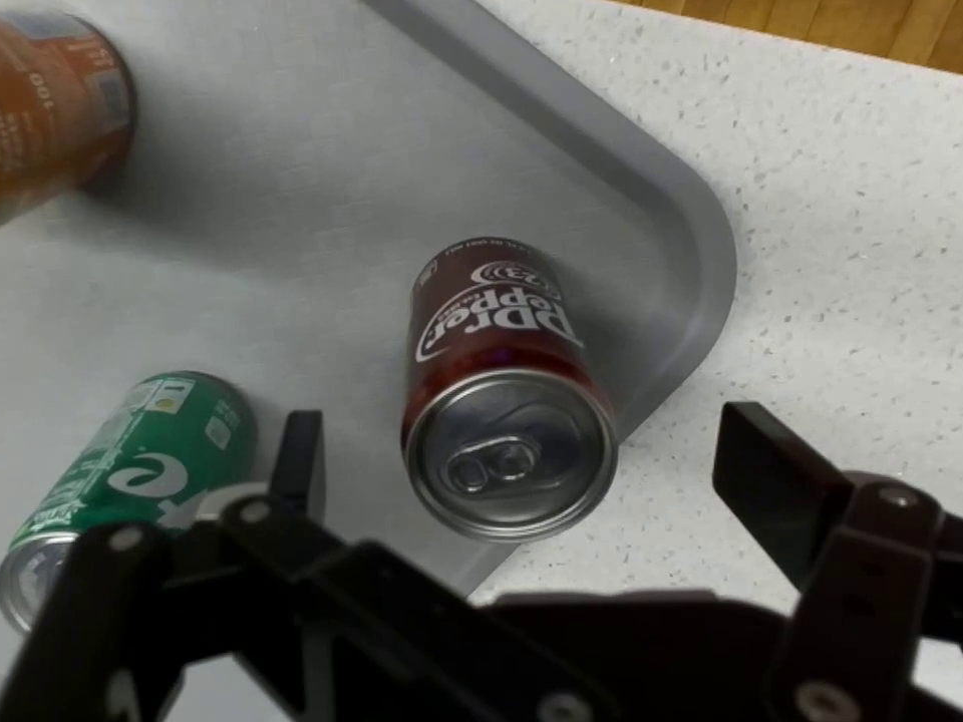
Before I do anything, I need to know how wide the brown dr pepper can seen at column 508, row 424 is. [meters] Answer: For the brown dr pepper can seen at column 508, row 424, the width is 0.049 meters.
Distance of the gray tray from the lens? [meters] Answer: The picture puts the gray tray at a depth of 0.258 meters.
